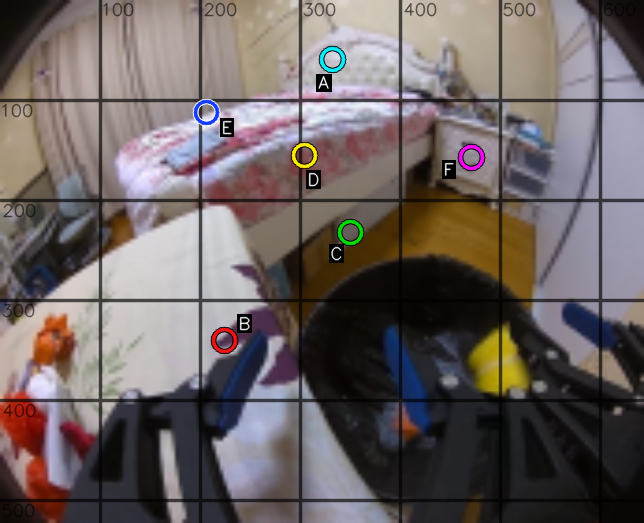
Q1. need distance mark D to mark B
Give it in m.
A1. 0.662 meters.

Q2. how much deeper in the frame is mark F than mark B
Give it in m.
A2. 1.118 meters.

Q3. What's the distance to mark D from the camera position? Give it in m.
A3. 0.686 meters.

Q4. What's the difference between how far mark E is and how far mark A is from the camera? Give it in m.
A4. 0.498 meters.

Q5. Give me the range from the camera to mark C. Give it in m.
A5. 1.168 meters.

